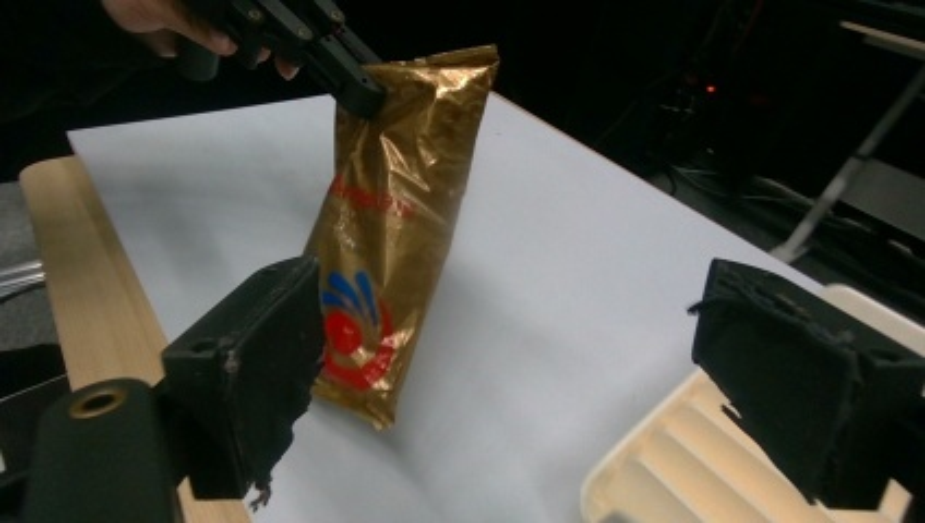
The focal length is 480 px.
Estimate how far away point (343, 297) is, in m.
0.244
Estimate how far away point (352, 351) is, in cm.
24.3
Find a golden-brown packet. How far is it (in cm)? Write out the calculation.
Location: (380, 238)
Edge pixels: (333, 400), (426, 57)
Span in the image = sqrt((426 - 333)**2 + (400 - 57)**2) = 355 px
Real span ~ 18.5 cm
Depth = focal length * real span / span in the image = 480 * 18.5 / 355 = 25.0 cm
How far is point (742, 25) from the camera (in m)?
1.775
